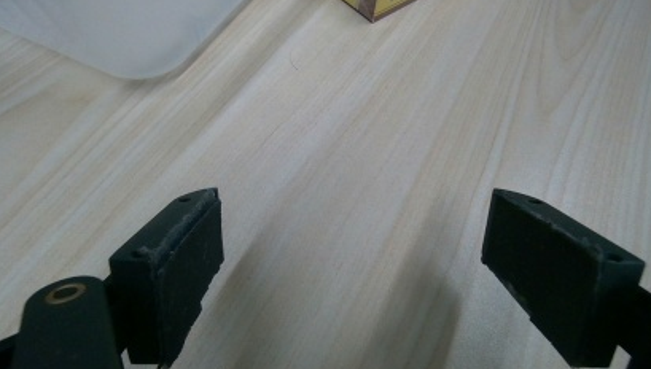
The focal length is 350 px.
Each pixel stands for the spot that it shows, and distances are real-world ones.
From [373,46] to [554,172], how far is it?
0.317 ft

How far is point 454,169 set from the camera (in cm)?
13.7

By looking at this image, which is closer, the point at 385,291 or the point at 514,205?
the point at 514,205

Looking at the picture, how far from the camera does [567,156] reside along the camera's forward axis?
14.2 centimetres

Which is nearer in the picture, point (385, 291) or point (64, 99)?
point (385, 291)

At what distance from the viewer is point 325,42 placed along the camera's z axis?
167 millimetres

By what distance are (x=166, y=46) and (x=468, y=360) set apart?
0.172 meters

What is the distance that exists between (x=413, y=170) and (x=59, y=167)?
0.134 metres

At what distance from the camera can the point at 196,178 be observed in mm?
129

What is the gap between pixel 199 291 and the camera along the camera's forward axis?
0.079 metres

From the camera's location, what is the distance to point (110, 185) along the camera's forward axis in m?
0.126

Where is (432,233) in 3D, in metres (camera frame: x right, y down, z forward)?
(0.038, 0.017, 0.124)

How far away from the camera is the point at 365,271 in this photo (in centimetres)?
11.6

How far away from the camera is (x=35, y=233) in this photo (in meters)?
0.116

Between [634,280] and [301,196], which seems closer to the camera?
[634,280]

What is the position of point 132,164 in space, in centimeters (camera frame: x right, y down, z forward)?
(-7.3, -0.8, 13.0)

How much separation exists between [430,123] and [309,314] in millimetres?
92
